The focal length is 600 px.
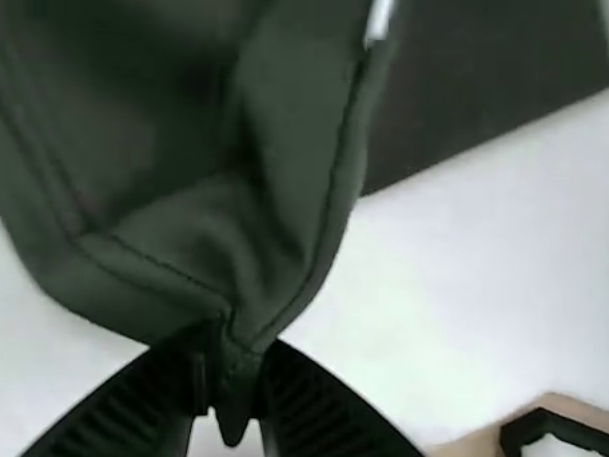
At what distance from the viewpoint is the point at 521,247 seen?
0.17 metres

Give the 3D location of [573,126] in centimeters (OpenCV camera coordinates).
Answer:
(6.6, -2.5, 15.5)

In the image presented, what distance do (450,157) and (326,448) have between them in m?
0.09

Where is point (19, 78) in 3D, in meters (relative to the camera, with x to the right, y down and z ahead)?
(-0.069, -0.036, 0.143)

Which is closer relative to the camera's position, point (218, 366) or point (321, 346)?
point (218, 366)

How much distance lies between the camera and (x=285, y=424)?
10.1 cm

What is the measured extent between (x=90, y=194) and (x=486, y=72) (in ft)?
0.33

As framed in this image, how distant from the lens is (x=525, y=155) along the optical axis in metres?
0.16

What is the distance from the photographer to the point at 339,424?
0.10 m

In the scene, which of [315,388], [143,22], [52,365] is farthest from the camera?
[52,365]

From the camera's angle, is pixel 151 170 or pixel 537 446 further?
pixel 537 446

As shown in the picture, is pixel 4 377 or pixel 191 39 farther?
pixel 4 377

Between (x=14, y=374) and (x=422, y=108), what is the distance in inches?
5.37

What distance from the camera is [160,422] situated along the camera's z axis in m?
0.10

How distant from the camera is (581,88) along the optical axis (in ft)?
0.50

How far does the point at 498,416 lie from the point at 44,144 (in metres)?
0.15

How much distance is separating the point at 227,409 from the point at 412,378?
72 millimetres

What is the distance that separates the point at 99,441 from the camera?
0.09 meters

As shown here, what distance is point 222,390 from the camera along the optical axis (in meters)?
0.12

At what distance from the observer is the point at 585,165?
15.9 centimetres

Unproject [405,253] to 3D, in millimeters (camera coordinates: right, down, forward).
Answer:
(27, 7, 164)

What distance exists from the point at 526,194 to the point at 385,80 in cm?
4.8

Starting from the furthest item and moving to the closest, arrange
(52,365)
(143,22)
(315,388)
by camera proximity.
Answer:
(52,365)
(143,22)
(315,388)
